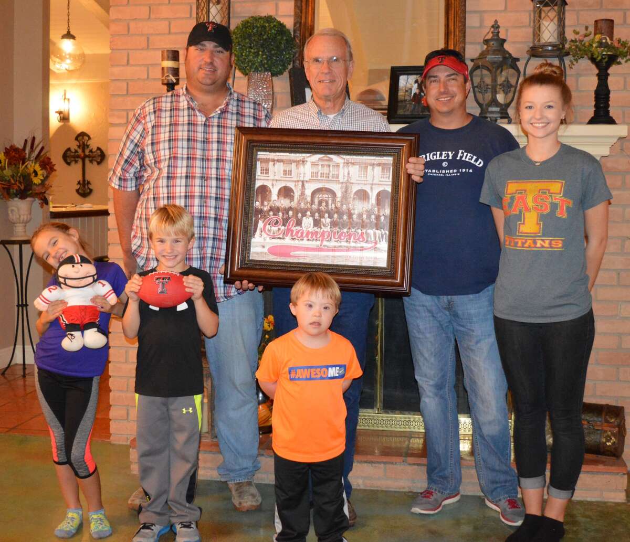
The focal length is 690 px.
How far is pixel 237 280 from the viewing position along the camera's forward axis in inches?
104

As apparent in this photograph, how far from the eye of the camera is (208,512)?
2.91 meters

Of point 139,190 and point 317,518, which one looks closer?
point 317,518

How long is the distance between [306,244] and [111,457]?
1.77m

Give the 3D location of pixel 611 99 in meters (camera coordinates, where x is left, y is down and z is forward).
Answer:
(-1.45, -0.84, 3.35)

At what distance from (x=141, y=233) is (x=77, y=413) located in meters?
0.74

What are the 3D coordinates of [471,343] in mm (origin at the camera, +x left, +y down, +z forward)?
(-622, 288, 2723)

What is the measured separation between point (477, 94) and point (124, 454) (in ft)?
8.42

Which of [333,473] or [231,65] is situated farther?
[231,65]

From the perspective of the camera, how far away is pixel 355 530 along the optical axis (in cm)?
274

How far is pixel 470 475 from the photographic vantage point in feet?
10.2

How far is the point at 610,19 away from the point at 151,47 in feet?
7.49

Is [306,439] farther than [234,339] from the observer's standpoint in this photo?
No

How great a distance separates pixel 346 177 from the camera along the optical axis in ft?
8.50

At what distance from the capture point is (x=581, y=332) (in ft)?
7.67

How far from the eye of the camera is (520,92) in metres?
2.41

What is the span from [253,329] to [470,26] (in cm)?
186

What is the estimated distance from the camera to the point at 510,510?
276cm

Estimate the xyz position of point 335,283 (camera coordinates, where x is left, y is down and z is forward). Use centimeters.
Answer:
(-7, 4, 238)

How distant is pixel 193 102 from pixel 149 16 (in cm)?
111

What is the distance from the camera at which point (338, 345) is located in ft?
7.84
